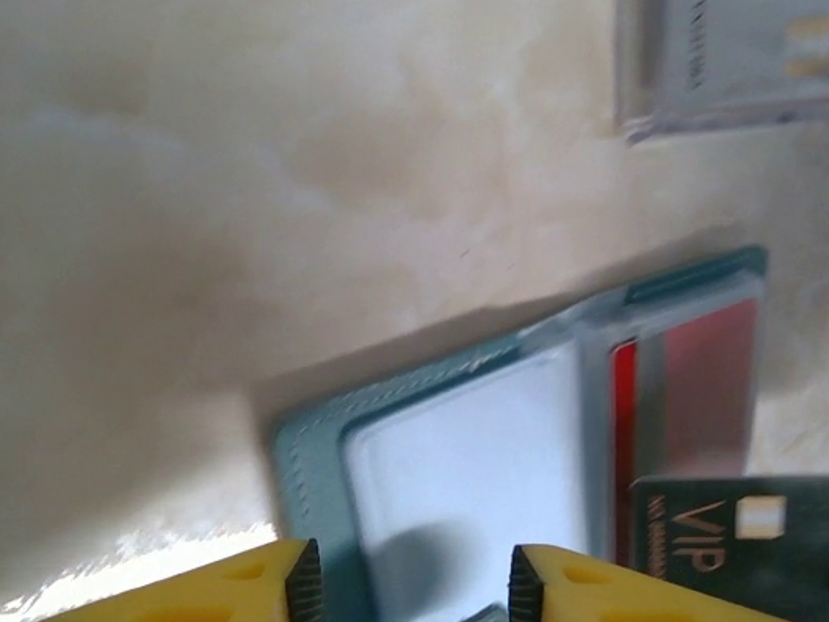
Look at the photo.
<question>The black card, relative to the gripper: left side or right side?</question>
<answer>right</answer>
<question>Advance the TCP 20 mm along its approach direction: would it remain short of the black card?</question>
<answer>yes</answer>
